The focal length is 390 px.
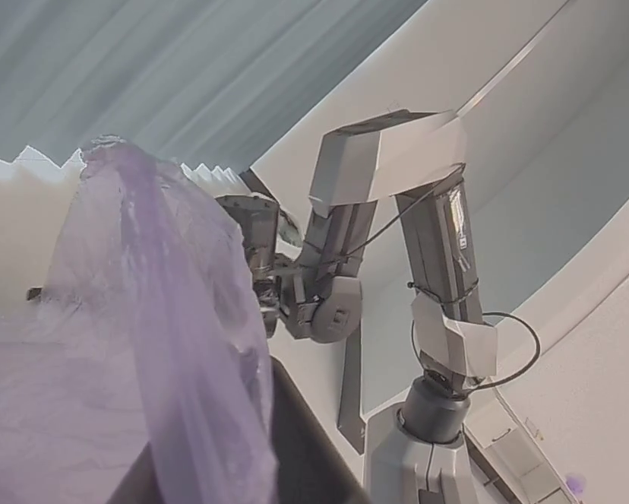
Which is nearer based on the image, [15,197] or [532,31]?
[15,197]

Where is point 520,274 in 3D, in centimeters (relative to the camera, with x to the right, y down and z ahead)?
(71.1, 9.7, 134.2)

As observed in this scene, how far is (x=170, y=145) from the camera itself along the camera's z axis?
127.3cm

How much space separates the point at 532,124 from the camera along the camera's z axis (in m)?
2.08

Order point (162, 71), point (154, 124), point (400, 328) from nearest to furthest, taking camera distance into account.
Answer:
point (162, 71)
point (154, 124)
point (400, 328)

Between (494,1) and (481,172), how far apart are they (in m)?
0.97

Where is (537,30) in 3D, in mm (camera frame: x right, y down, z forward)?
(1332, -1162, 1909)

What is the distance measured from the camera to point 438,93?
206.5cm

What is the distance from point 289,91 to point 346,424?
4.329 feet

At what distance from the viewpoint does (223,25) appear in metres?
0.84

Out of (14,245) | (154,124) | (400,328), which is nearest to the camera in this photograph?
(14,245)

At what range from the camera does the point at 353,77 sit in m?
2.07

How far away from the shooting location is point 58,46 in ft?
1.78

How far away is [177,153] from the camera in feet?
4.49

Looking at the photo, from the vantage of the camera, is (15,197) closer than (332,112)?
Yes

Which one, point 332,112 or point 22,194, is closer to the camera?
point 22,194

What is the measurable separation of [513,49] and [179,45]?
1.98m

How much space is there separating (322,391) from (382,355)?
323 mm

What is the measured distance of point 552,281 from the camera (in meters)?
1.16

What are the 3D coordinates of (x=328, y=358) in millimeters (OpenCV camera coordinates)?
(66, 451, 1710)

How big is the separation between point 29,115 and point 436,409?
0.86 metres

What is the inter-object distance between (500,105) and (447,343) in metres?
2.04

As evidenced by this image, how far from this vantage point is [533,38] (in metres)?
1.92
